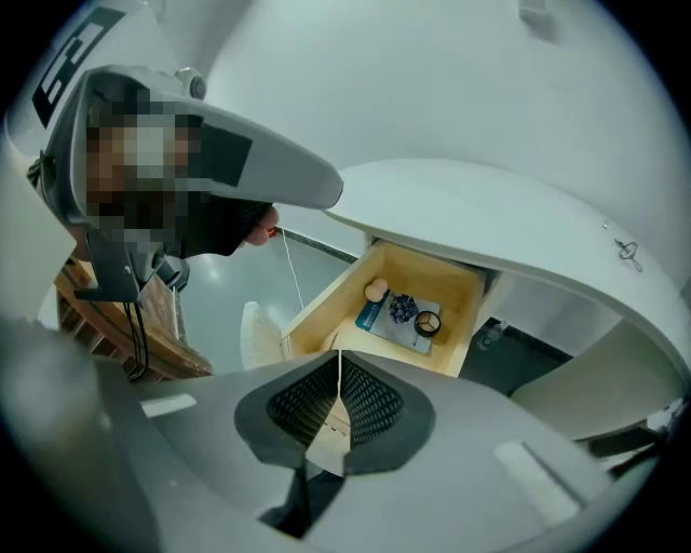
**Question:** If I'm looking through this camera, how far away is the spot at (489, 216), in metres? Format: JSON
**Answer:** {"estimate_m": 0.133}

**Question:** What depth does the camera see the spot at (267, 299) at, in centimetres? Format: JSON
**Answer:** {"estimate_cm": 107.3}

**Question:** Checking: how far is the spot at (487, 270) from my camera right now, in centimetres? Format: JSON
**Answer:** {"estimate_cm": 23.6}

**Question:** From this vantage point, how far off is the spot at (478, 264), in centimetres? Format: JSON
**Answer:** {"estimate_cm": 10.5}

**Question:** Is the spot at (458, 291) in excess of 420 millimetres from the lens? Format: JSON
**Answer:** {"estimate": false}

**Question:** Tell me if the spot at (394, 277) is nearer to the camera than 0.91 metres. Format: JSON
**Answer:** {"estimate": true}

